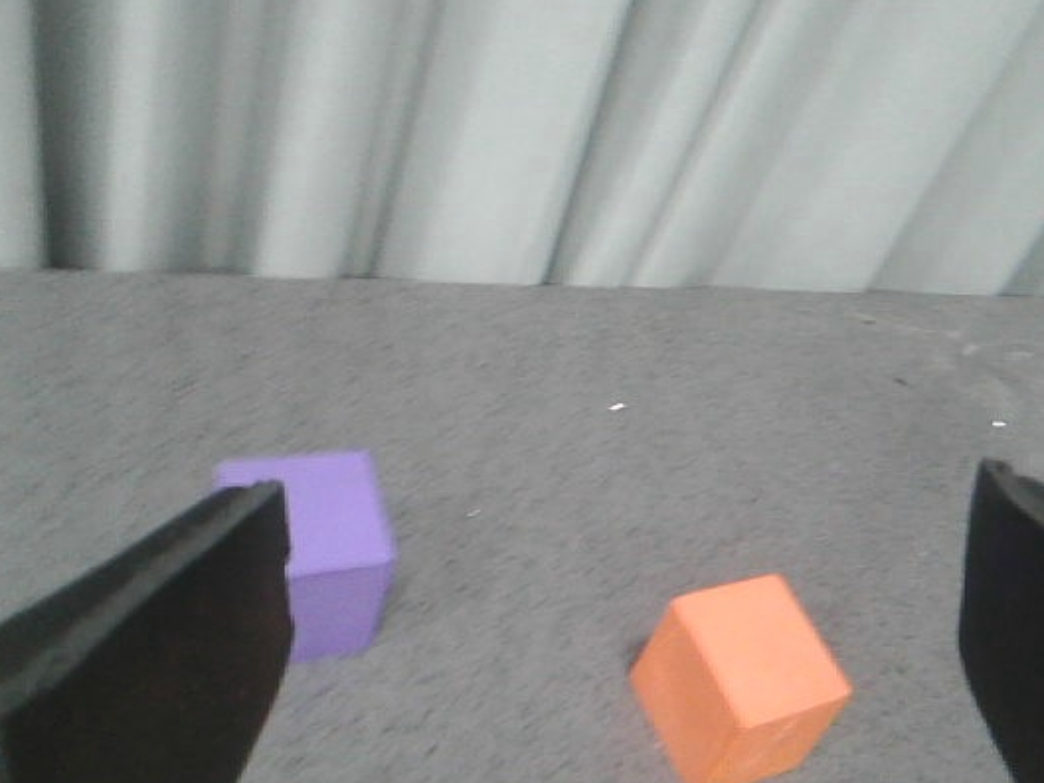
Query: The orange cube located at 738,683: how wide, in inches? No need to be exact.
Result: Approx. 3 inches.
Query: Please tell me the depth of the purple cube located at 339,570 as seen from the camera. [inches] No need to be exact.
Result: Approx. 15 inches.
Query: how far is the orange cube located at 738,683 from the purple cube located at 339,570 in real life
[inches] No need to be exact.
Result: Approx. 6 inches.
